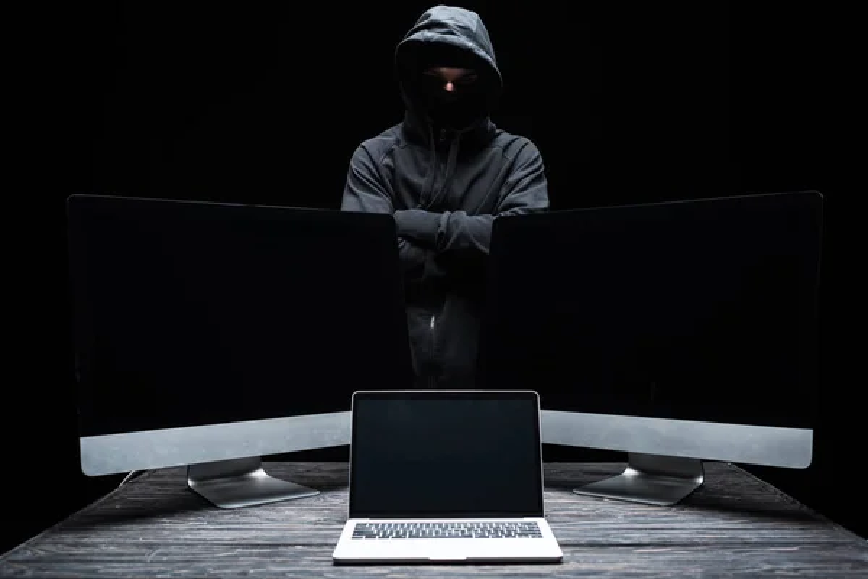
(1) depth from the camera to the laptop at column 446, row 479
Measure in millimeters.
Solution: Maybe 1693 millimeters.
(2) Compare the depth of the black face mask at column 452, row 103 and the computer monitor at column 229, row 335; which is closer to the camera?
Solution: The nearer one is the computer monitor.
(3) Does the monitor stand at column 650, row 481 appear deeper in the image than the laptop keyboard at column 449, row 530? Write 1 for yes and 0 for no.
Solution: 1
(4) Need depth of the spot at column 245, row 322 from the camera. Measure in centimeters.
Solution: It's roughly 182.6 centimeters from the lens.
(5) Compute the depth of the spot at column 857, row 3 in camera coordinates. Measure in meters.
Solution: Roughly 3.036 meters.
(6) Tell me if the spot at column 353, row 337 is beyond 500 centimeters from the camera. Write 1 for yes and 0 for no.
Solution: 0
